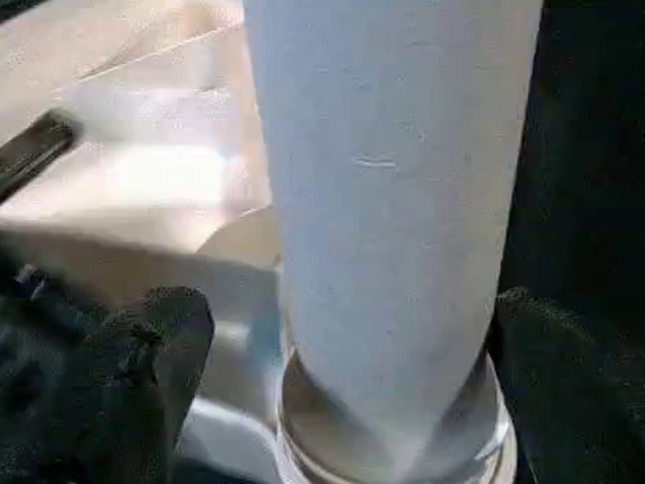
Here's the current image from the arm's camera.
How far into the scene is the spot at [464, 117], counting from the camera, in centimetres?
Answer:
Maybe 5.5cm.
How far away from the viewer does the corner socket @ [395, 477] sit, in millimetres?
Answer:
It's about 84mm away.
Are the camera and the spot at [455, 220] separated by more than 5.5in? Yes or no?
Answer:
No
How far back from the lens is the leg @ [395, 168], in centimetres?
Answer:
5.6cm.
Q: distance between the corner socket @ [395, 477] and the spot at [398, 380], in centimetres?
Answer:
roughly 2.1cm
